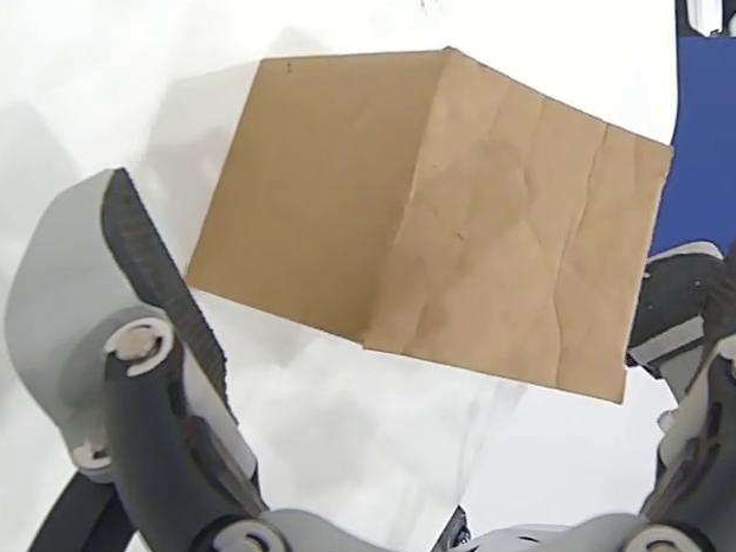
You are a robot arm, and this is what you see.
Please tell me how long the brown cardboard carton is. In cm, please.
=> 15.2
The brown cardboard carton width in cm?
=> 7.8
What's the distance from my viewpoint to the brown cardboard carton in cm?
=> 14.5
